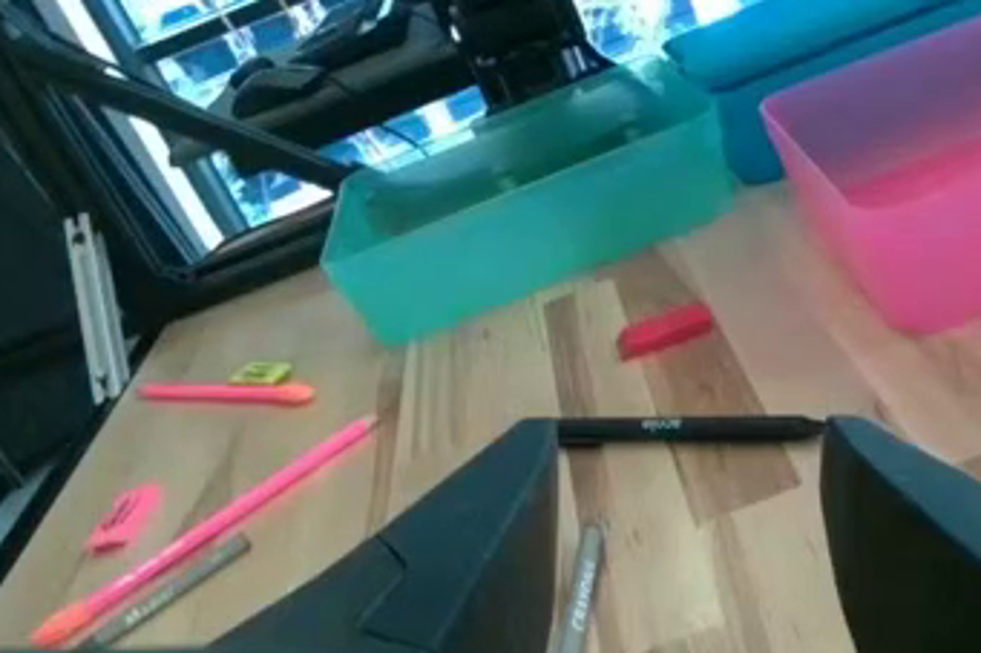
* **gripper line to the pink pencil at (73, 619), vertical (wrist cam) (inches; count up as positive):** -9.4
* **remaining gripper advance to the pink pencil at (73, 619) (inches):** 10.0
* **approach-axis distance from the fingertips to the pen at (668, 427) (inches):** 10.3
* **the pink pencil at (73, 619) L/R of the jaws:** left
